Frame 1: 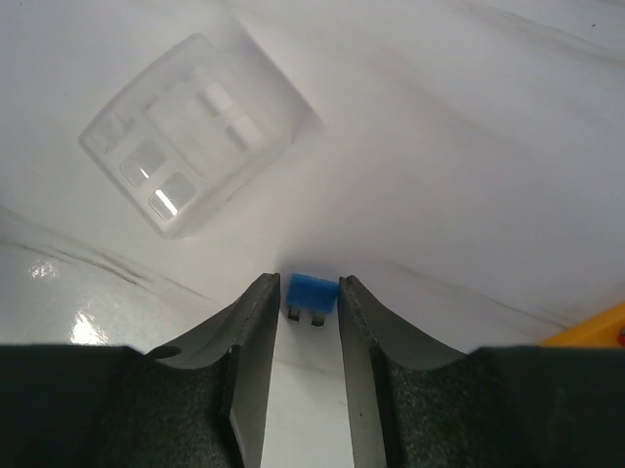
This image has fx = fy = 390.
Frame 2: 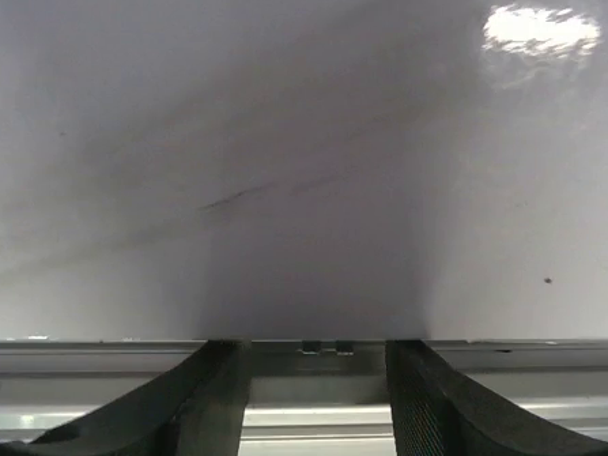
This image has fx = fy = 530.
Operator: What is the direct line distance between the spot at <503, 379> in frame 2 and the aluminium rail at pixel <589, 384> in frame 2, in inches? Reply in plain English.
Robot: Around 0.9 in, point to point.
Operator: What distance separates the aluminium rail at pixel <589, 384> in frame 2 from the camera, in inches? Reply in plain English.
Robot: I'd estimate 5.3 in.
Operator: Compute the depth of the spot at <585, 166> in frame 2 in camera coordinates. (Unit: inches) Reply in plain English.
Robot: Close to 3.4 in.
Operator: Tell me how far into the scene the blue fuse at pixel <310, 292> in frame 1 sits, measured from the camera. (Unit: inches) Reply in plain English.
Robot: It's about 5.9 in away.
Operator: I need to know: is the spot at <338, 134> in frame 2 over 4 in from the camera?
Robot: No.
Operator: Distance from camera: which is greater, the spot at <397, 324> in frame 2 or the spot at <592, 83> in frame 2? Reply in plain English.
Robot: I think the spot at <397, 324> in frame 2.
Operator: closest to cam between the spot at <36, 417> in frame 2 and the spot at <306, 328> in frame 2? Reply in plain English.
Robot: The spot at <306, 328> in frame 2 is closer.
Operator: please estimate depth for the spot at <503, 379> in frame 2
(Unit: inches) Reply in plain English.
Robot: Around 5.3 in.
